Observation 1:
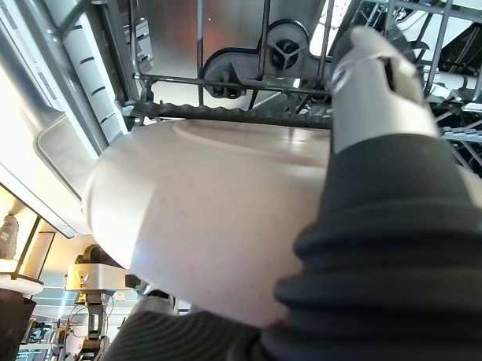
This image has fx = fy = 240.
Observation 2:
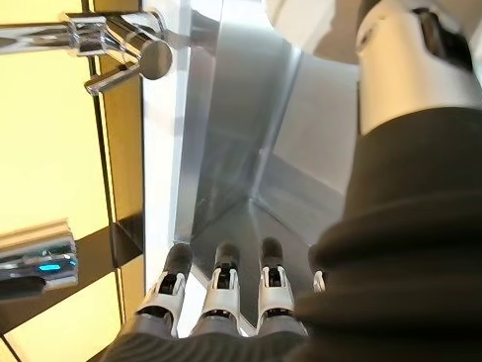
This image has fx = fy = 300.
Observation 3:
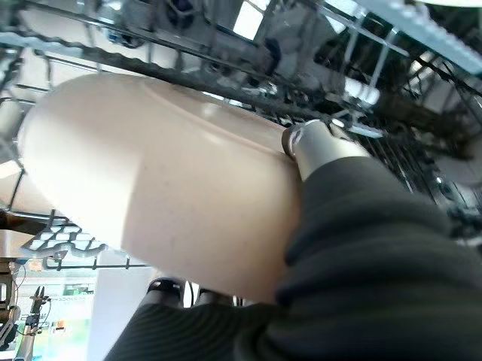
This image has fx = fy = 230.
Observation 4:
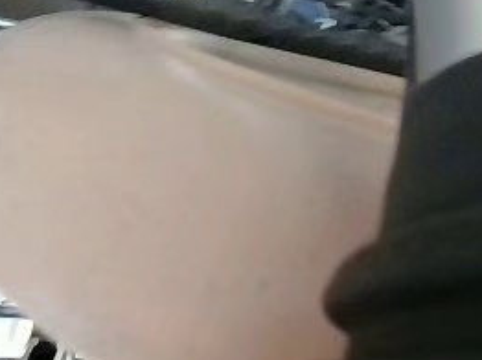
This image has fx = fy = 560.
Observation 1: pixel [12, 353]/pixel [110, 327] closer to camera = pixel [12, 353]
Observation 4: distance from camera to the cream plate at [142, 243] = 0.08 metres
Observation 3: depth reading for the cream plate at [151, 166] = 0.08 metres
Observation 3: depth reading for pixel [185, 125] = 0.08 metres
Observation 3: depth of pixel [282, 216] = 0.08 metres
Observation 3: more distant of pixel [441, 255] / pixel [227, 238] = pixel [227, 238]
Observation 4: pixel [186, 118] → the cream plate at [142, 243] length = 0.02 metres
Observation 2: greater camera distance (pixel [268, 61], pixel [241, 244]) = pixel [241, 244]
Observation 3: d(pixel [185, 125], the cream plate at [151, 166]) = 0.02 metres
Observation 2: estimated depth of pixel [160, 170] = 0.51 metres
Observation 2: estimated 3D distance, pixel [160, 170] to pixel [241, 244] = 0.21 metres
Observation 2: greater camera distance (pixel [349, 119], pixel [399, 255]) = pixel [349, 119]
